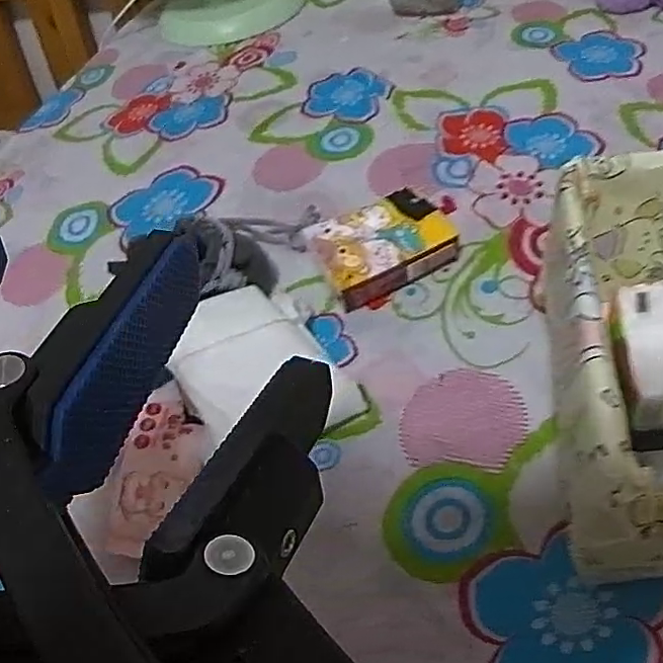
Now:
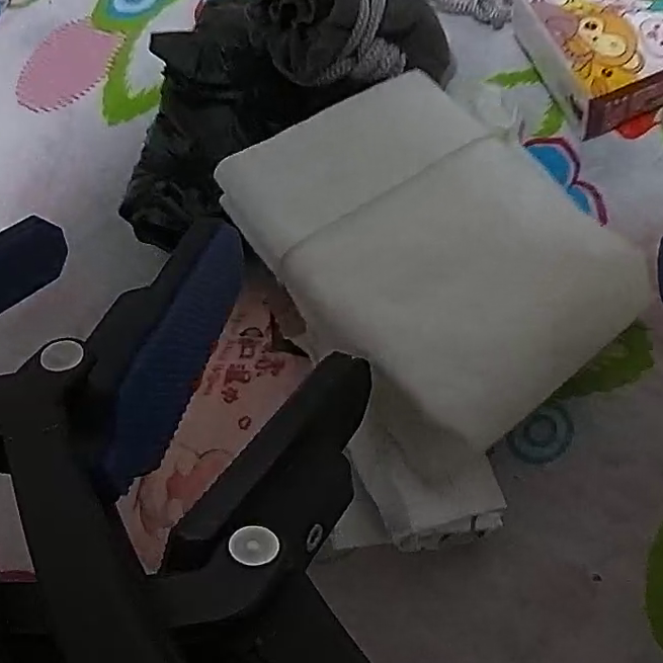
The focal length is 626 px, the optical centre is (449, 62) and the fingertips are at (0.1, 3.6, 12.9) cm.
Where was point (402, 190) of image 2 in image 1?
[241, 339]
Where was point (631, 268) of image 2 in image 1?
[367, 380]
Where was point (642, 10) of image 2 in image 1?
[372, 239]
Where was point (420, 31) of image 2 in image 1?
[255, 262]
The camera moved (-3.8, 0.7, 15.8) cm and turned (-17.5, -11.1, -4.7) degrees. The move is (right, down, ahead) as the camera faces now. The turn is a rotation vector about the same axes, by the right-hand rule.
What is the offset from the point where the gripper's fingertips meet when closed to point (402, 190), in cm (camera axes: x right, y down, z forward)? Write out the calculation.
In image 1: (241, 339)
Lens distortion: too large to triangulate
Depth ≈ 13.8 cm
Right of the camera = (x - centre x) · depth / focal length = (402 - 449) · 13.8 / 626 = -1.0 cm
Down from the camera = (y - centre y) · depth / focal length = (190 - 62) · 13.8 / 626 = 2.8 cm
Offset = (right, down, depth) - fingertips = (-1.0, 2.8, 13.8) - (0.1, 3.6, 12.9) = (-1.1, -0.8, 0.9) cm
Would the fingertips close on that exact spot? maybe
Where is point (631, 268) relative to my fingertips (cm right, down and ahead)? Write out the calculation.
In image 1: (367, 380)
Lens distortion: too large to triangulate
Depth ≈ 12.9 cm
Right of the camera ≈ 4.0 cm
Down from the camera ≈ 4.6 cm
Offset = (right, down, depth) - fingertips = (4.0, 4.6, 12.9) - (0.1, 3.6, 12.9) = (3.9, 1.0, 0.0) cm
Would the fingertips close on that exact spot? maybe
